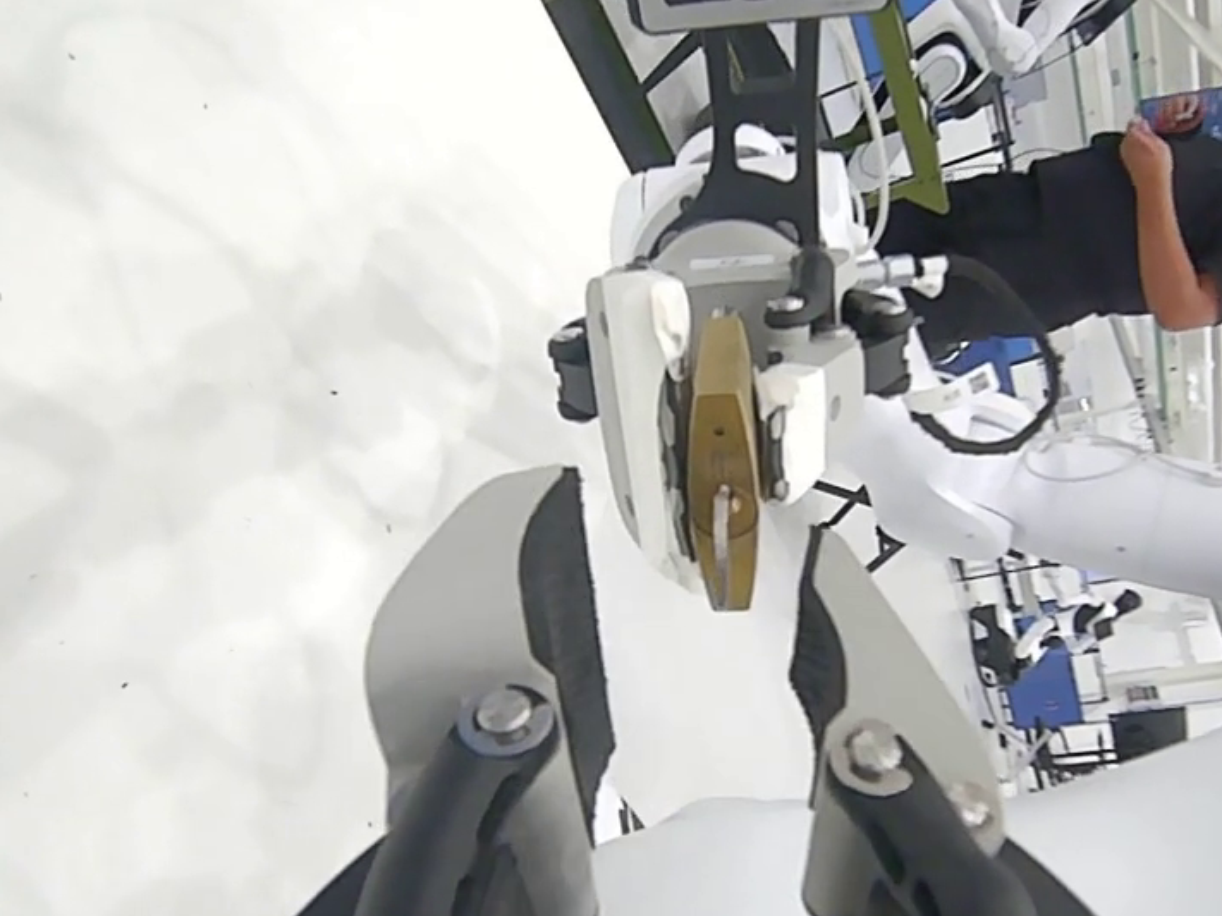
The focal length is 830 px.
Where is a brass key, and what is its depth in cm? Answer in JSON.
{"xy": [729, 555], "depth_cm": 14.7}
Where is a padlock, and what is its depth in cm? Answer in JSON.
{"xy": [720, 411], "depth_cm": 13.7}
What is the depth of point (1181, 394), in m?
5.409
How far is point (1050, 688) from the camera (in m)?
5.513
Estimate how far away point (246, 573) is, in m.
0.289
